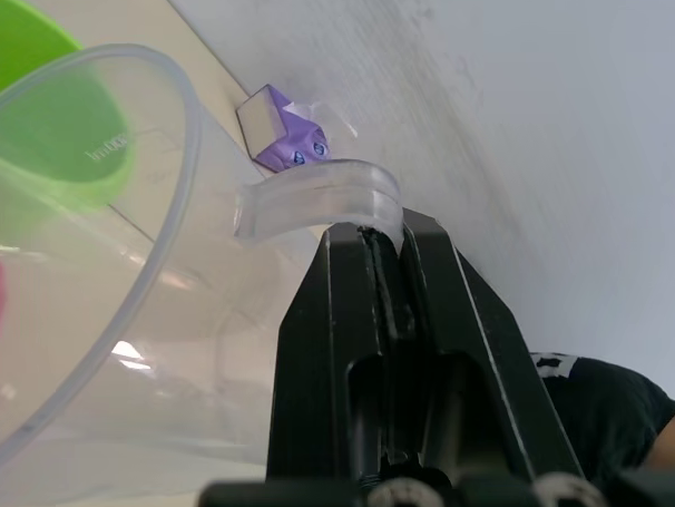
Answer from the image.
### So how far away from us is the point at (242, 36) in this picture? Give it in mm.
616 mm

### How far do you reckon the point at (242, 36) is from the point at (603, 496)? Give it in mm.
678 mm

### Does the point at (426, 286) sit beyond the 40 mm mark from the camera? Return a boolean.
true

### Next: the point at (442, 293) or the point at (309, 97), which is closer to the camera?
the point at (442, 293)

### Is the point at (603, 496) more distant from the camera than 88 mm? Return a boolean.
false

### Determine whether the point at (291, 84) is located at a distance greater than 1000 mm from the camera. Return a boolean.
false

